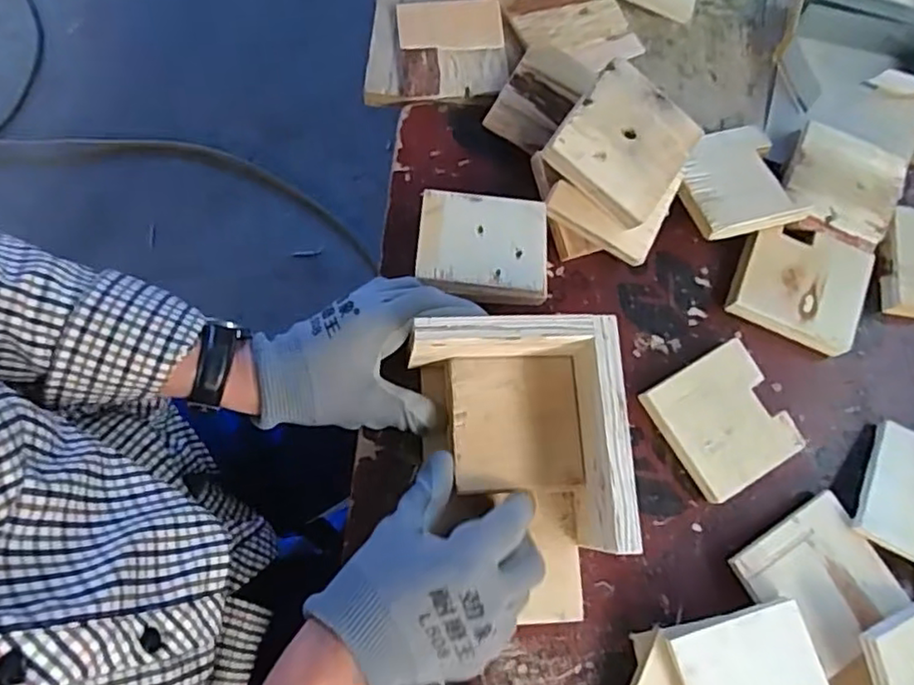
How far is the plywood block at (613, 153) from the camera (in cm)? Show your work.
Edge pixels: (661, 91), (583, 193)
Real span ~ 9.3 cm
Span in pixels = sqrt((661 - 583)**2 + (193 - 91)**2) = 128 px
Focal length ~ 650 px
Depth = focal length * real span / span in pixels = 650 * 9.3 / 128 = 47.2 cm
